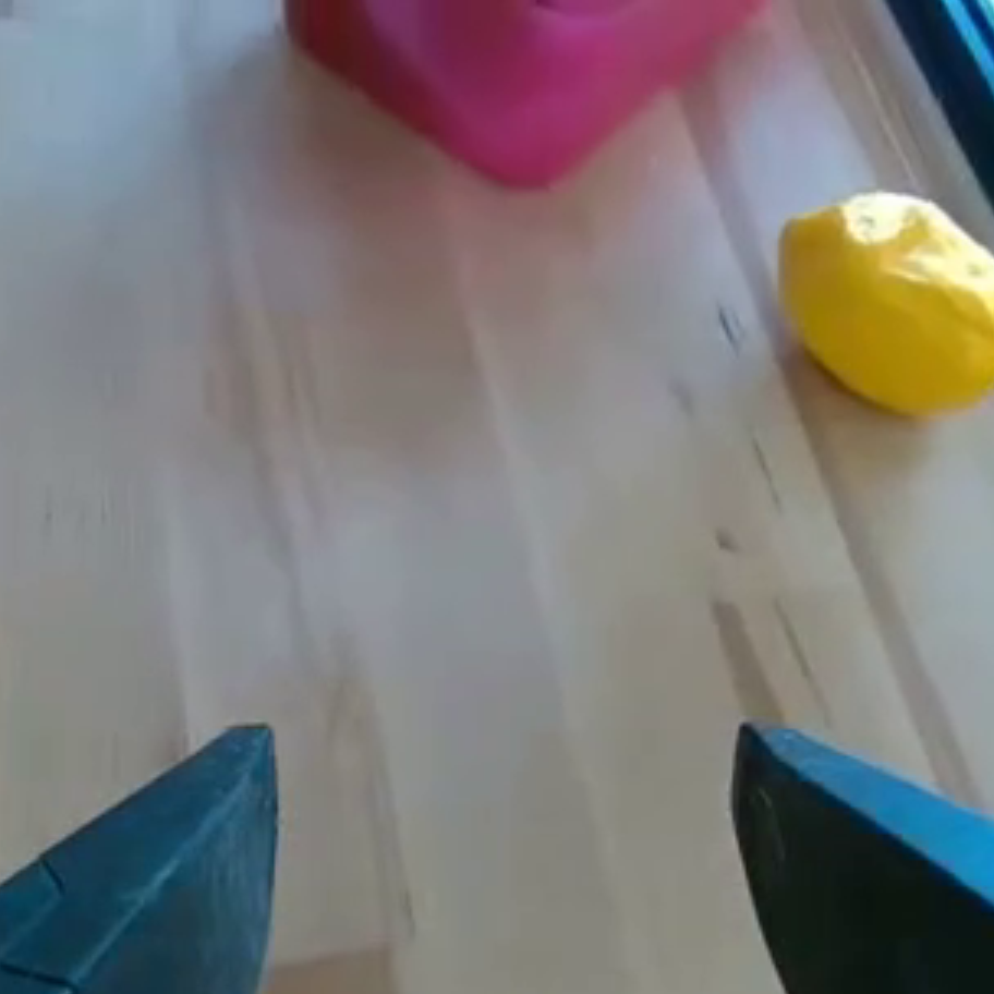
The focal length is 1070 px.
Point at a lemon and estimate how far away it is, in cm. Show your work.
Pixel: (904, 305)
Edges: (809, 213), (987, 391)
Size in the image = √((987 − 809)² + (391 − 213)²) = 252 px
Real size ≈ 6.7 cm
Depth = focal length × real size ÷ size in the image = 1070 × 6.7 ÷ 252 = 28.4 cm
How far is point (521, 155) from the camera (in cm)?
31.3
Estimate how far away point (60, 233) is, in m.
0.30
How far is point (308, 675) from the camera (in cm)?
25.5
